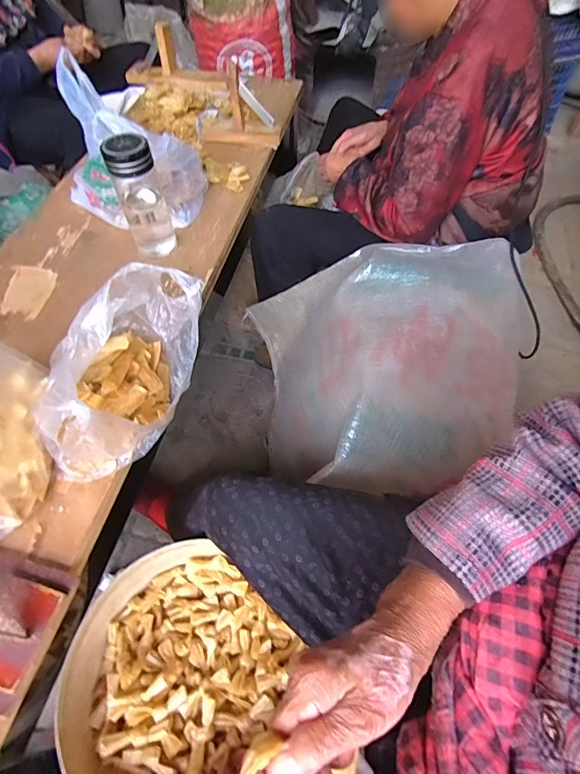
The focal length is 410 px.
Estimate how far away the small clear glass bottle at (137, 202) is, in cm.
64.6
